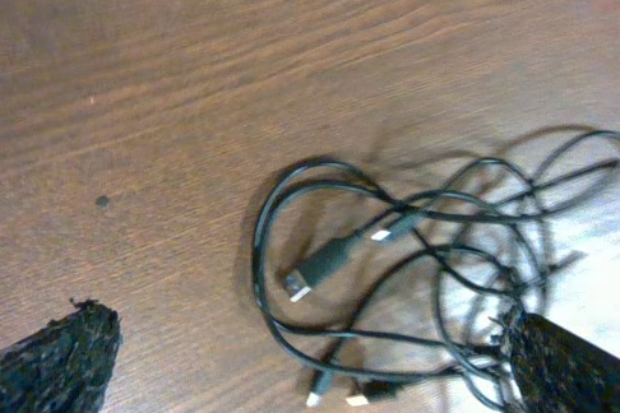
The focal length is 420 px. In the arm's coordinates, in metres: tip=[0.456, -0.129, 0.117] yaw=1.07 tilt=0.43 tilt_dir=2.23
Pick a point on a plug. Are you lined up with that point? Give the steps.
Plug: at (328, 259)
Spot straight below the gripper: (277, 235)
Error right in the image ≈ 0.026 m
Error up in the image ≈ -0.013 m
Image right, in the arm's axes = (cos(yaw), sin(yaw)) = (cos(1.07), sin(1.07)) = (0.480, 0.877)
Image up, in the arm's axes = (-sin(yaw), cos(yaw)) = (-0.877, 0.480)
Move = error right × image right + error up × image up = 0.026 × (0.480, 0.877) + (-0.013) × (-0.877, 0.480) = (0.024, 0.017) m
Goal = tip + move = (0.456, -0.129) + (0.024, 0.017) = (0.480, -0.112) m
Length of the move = √(0.024² + 0.017²) = 0.029 m
Lined up (within 0.02 m)? 0.029 ≥ 0.02, so no
